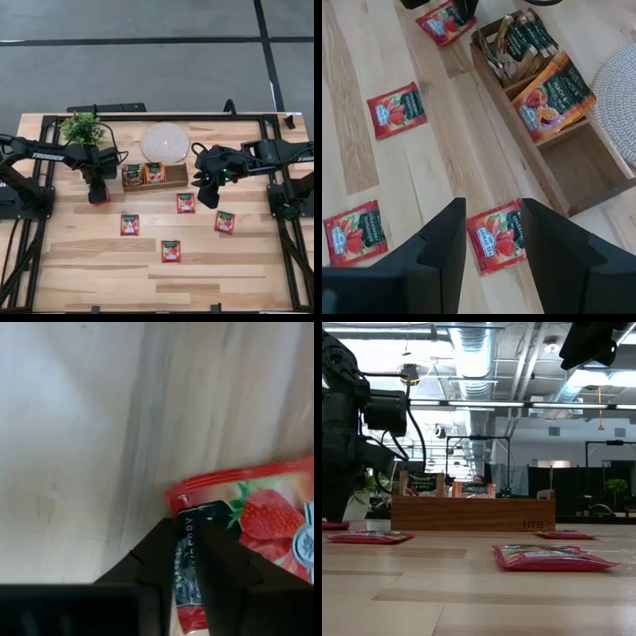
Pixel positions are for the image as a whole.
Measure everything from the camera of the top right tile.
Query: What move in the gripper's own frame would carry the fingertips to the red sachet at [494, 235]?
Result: 21 mm right, 140 mm down and 176 mm forward.
